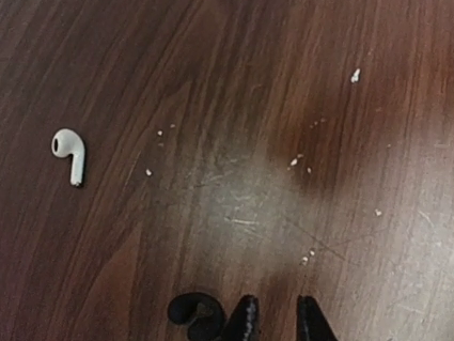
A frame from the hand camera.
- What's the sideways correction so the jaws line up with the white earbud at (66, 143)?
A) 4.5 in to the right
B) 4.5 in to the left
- B
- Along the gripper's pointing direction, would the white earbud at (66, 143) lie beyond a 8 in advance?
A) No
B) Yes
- A
